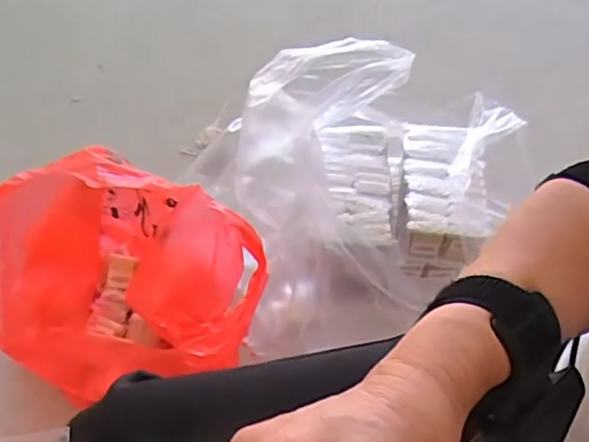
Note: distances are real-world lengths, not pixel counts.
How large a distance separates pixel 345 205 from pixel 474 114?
251mm

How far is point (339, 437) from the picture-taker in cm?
20.6

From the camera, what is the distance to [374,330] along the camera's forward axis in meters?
0.914

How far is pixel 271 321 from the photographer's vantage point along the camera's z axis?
3.159ft

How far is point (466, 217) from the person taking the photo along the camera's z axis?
2.622ft

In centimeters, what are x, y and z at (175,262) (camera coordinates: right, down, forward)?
(-17.1, 6.1, 83.2)

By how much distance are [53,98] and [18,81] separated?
77mm

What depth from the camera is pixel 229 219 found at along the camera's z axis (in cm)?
78.3

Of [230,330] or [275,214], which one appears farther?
[275,214]

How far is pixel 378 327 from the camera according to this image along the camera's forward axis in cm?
91.1

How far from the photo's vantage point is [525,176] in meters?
1.393

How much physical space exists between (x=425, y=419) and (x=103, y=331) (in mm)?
785

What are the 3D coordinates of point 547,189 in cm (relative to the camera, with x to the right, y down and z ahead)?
(13.3, -1.6, 31.5)

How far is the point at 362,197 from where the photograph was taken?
2.756ft

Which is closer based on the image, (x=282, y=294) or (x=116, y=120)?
(x=282, y=294)

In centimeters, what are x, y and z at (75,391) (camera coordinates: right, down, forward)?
(-31.6, 24.6, 82.5)

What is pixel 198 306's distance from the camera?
2.803 ft

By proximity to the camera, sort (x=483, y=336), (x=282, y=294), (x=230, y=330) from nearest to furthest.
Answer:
(x=483, y=336), (x=230, y=330), (x=282, y=294)

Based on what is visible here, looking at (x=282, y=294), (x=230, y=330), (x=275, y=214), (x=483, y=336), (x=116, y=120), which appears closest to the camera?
(x=483, y=336)

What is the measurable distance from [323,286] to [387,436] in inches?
27.34

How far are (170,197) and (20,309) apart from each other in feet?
0.882

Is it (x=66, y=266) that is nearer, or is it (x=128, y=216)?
(x=66, y=266)

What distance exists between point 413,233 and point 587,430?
53.0cm
